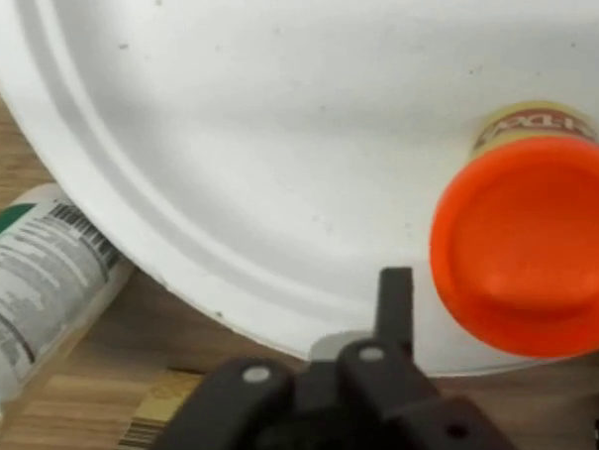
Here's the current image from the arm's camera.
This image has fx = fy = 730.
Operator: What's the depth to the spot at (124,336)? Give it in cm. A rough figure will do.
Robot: I'd estimate 27 cm.
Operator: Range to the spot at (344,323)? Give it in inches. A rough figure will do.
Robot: That's 9 in.
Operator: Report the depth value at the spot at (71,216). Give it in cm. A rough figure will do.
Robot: About 22 cm.
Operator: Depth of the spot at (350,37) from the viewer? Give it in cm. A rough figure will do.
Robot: Maybe 19 cm.
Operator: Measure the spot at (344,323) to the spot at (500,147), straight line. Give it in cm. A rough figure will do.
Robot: Around 9 cm.
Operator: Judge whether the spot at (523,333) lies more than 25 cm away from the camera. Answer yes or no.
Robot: No
